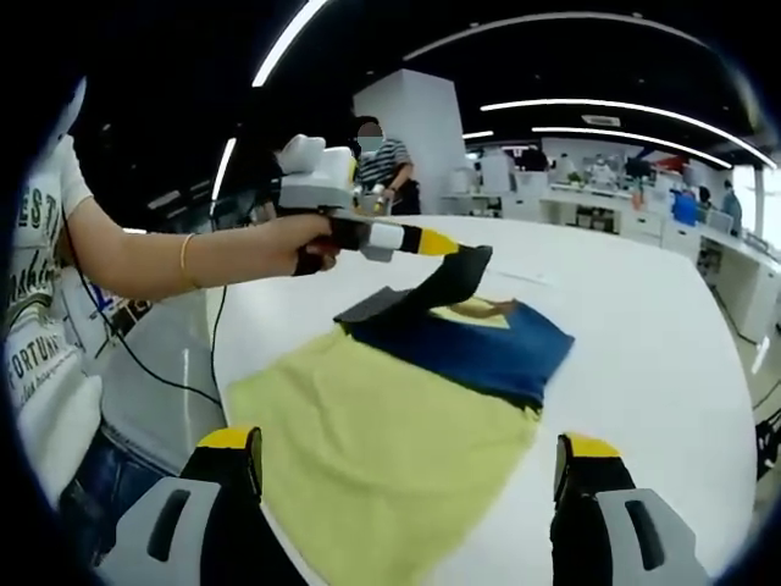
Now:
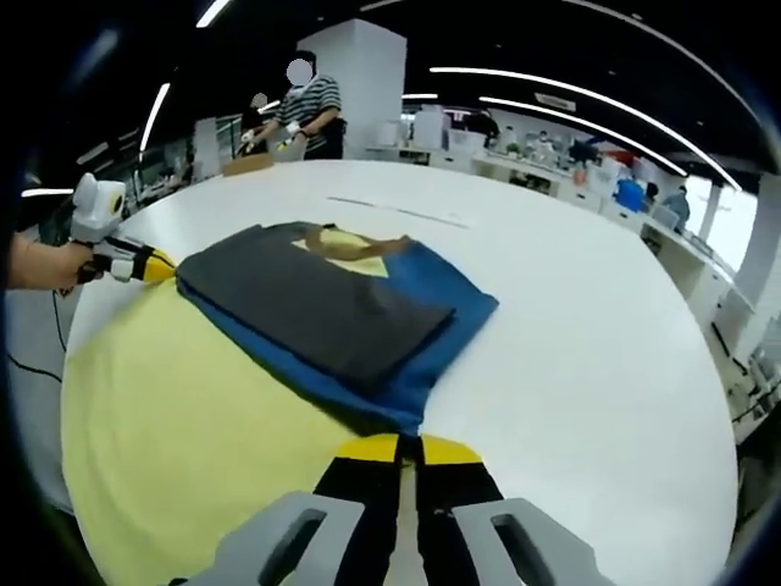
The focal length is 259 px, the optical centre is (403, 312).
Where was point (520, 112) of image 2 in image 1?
[572, 137]
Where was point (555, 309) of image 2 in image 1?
[611, 340]
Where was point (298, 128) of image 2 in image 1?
[382, 188]
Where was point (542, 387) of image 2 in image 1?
[600, 384]
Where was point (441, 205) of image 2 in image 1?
[529, 265]
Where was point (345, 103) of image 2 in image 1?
[414, 155]
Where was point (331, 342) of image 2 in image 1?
[491, 367]
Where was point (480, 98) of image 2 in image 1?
[532, 129]
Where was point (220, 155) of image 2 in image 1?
hidden
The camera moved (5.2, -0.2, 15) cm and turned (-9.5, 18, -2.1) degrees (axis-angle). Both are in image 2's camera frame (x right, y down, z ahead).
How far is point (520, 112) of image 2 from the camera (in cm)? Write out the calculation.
In image 1: (572, 137)
Lens distortion: too large to triangulate
Depth ≈ 421.8 cm
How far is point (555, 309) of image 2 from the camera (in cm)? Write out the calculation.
In image 1: (611, 340)
Lens distortion: too large to triangulate
Depth ≈ 21.4 cm
